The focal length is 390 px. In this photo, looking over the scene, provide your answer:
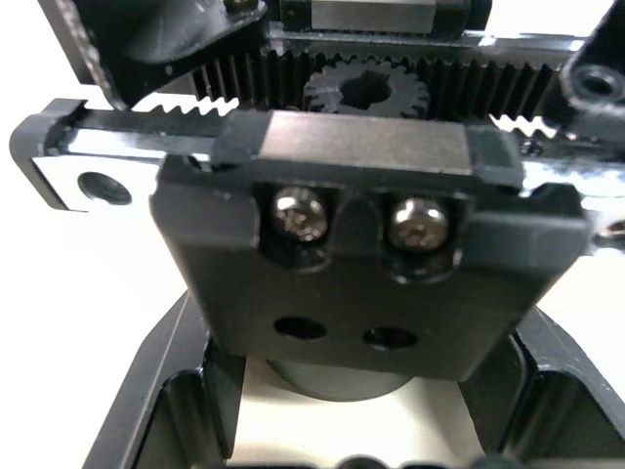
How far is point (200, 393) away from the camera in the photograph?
0.06 meters

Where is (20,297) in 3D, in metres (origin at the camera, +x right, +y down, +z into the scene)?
(-0.077, 0.017, 0.100)

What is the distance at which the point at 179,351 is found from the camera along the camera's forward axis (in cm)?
6.1

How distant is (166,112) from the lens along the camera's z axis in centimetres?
5.1

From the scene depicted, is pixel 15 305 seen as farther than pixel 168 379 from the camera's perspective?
Yes

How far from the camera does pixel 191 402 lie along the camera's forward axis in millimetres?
60

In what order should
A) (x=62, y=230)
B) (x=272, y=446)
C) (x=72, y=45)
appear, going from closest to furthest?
(x=72, y=45) → (x=272, y=446) → (x=62, y=230)

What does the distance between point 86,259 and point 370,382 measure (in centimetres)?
8.4

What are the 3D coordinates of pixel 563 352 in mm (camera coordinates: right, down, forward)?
(40, 19, 61)

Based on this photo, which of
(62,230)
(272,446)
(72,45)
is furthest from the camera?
(62,230)

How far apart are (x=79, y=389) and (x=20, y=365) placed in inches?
0.68

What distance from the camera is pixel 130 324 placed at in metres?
0.09

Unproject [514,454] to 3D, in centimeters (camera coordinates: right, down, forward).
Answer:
(3.4, 3.8, 6.4)

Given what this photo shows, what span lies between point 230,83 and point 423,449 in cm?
7.9

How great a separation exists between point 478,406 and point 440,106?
2.15 inches

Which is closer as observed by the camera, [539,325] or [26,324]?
[539,325]

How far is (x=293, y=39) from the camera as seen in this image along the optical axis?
60 millimetres

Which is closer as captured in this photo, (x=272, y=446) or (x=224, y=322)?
(x=224, y=322)

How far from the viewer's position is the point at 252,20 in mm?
54

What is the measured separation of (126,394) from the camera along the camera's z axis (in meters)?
0.06

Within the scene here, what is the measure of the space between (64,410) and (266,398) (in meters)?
0.04

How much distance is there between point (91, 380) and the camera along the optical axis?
8.7 cm

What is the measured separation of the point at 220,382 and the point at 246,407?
0.078 feet
